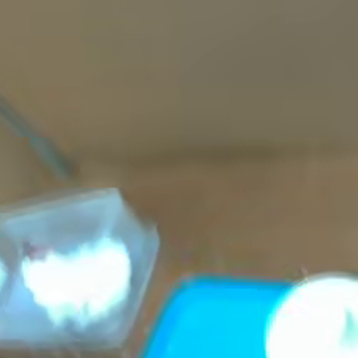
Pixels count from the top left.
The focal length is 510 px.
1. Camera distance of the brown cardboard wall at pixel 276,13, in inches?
Estimated at 22.2 inches.
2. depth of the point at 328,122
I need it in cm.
66.3 centimeters from the camera.
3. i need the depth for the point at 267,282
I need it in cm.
I'd estimate 61.3 centimeters.
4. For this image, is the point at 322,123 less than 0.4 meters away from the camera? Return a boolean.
False
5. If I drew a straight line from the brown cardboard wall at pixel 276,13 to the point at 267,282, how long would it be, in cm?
31.2 centimeters or so.
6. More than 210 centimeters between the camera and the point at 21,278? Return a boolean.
False
